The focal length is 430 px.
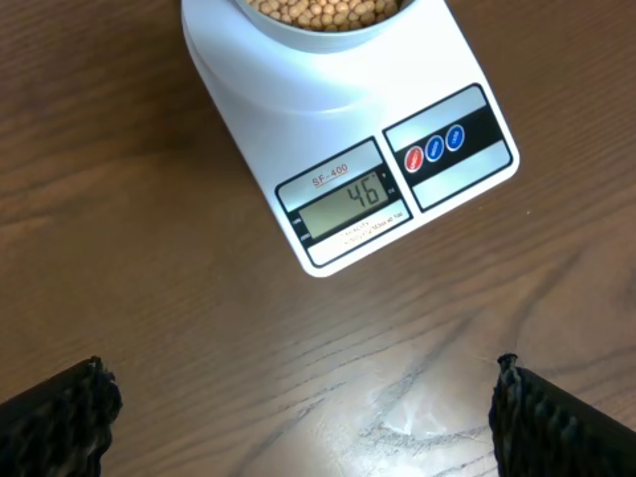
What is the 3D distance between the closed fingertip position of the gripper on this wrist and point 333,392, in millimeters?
187

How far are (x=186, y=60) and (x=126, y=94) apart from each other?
4.4 centimetres

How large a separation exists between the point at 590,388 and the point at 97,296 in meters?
0.322

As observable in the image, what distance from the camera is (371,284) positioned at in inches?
10.82

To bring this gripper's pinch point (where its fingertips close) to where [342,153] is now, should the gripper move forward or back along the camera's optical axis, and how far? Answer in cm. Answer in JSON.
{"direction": "forward", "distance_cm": 15.9}

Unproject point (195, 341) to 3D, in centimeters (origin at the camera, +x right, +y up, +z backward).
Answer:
(-7.6, -6.4, -26.6)

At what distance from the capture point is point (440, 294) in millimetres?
278

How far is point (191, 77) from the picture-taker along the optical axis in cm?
27.1

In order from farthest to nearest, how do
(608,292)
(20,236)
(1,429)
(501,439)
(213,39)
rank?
(608,292) → (20,236) → (213,39) → (501,439) → (1,429)

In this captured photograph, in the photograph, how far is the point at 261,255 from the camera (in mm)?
271

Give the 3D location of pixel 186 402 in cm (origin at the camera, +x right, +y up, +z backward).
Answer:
(-8.2, -10.2, -26.4)

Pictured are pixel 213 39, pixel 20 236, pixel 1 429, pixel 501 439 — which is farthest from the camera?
pixel 20 236

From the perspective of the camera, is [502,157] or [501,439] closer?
[501,439]

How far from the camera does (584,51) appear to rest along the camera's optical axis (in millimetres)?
290

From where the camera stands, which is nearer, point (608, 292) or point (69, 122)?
point (69, 122)

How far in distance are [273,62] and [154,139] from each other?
93 millimetres

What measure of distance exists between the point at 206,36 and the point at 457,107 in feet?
0.496

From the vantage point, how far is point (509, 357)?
0.278 meters

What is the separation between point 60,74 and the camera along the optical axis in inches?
10.47

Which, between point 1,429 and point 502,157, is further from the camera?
point 502,157

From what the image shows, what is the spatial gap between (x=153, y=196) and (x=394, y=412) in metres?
0.204

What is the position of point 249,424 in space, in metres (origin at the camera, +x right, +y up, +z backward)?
(-0.043, -0.116, -0.266)

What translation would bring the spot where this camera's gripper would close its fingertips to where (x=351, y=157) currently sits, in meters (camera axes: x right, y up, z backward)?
(0.023, 0.082, -0.160)

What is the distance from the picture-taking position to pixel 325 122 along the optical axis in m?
0.252

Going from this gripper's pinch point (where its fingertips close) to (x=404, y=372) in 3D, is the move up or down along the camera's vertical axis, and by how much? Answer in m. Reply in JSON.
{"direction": "down", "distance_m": 0.051}

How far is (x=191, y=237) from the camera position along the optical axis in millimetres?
268

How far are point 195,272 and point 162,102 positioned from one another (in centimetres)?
10.9
